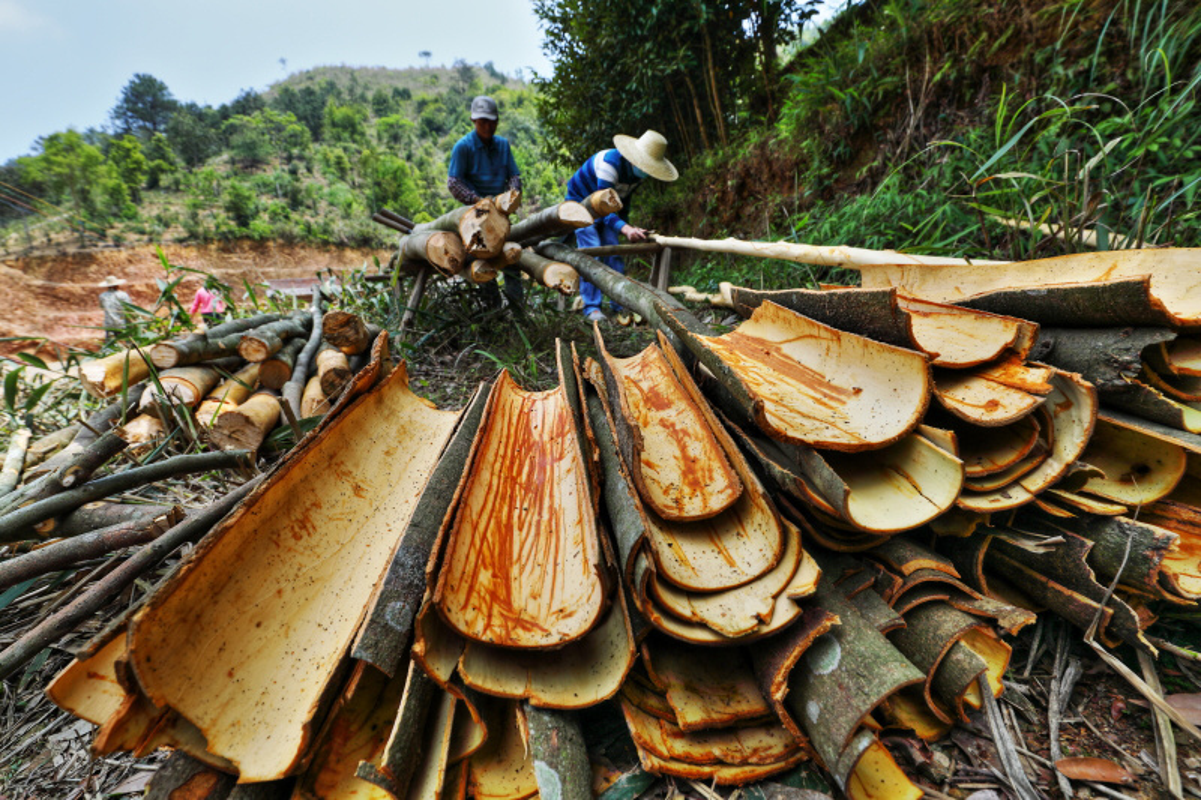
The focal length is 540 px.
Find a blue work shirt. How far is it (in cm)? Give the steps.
Position in the image: (605, 179)
Endpoints: (595, 155), (623, 225)
Size in the image = √((623 - 595)² + (225 - 155)²) = 75 px
True size ≈ 60.7 cm
Depth = focal length × true size / size in the image = 540 × 60.7 / 75 = 437.0 cm
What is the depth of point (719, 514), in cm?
159.2
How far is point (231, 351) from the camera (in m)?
2.875
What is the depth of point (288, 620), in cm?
143.2
